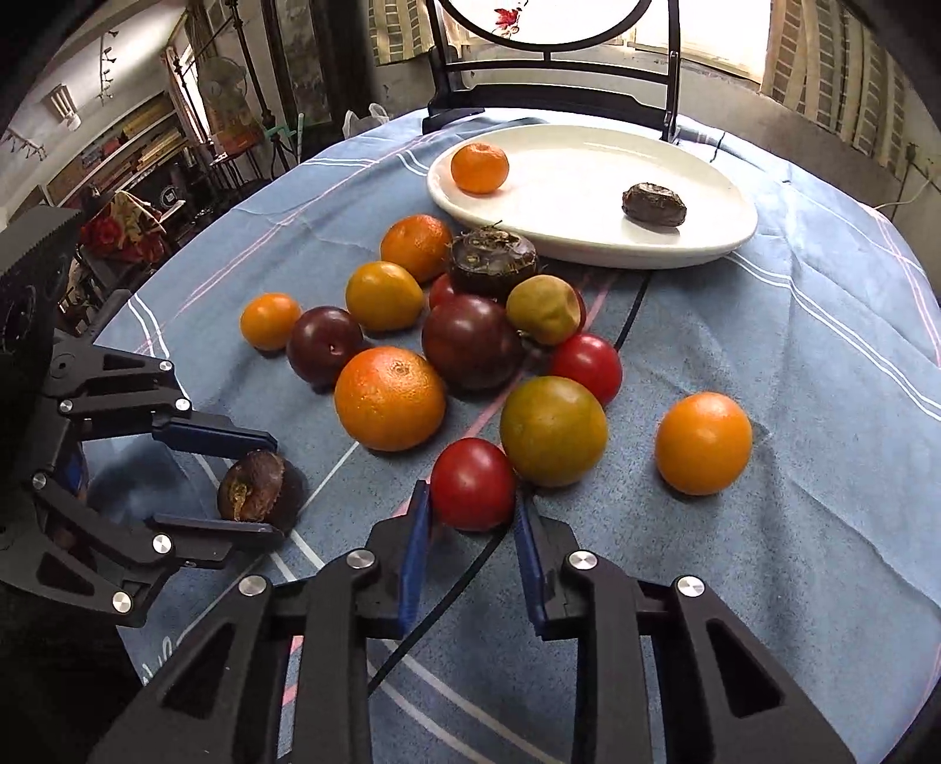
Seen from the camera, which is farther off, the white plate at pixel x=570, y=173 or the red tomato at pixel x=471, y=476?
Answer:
white plate
